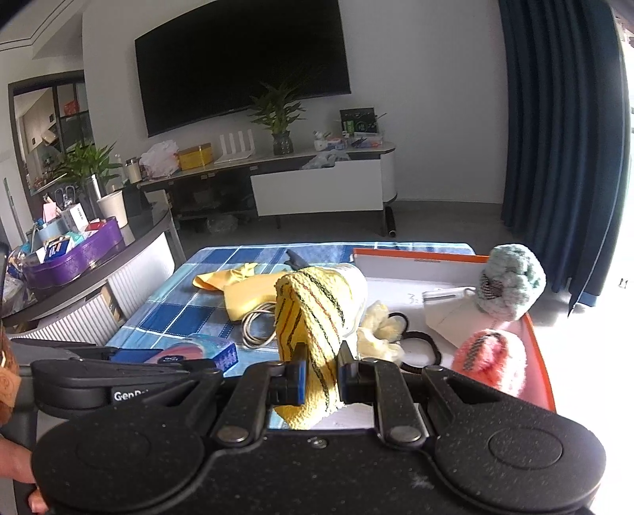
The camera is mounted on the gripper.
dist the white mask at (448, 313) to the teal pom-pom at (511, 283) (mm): 84
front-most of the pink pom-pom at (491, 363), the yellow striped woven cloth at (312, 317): yellow striped woven cloth
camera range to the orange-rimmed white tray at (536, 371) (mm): 210
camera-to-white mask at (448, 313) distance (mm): 314
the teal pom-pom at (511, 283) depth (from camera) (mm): 253
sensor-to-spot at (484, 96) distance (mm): 1197
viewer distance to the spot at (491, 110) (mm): 1226
